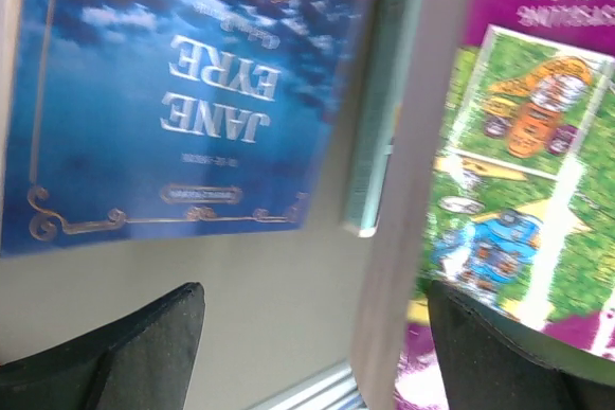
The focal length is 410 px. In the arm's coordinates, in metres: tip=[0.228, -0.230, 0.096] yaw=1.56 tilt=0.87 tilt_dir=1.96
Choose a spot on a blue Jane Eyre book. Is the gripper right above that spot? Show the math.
Blue Jane Eyre book: pixel (147, 110)
Where the gripper would land: (213, 232)
Gap right in the picture ≈ -0.020 m
Gap up in the picture ≈ 0.059 m
Picture right, in the arm's axes = (cos(yaw), sin(yaw)) = (cos(1.56), sin(1.56)) = (0.011, 1.000)
Picture up, in the arm's axes = (-sin(yaw), cos(yaw)) = (-1.000, 0.011)
Move = gap right · picture right + gap up · picture up = -0.020 · (0.011, 1.000) + 0.059 · (-1.000, 0.011) = (-0.059, -0.019) m
New position = tip + move = (0.228, -0.230) + (-0.059, -0.019) = (0.169, -0.249) m
Distance to move = √((-0.059)² + (-0.019)²) = 0.062 m
Lined up (within 0.02 m)? 0.062 ≥ 0.02, so no
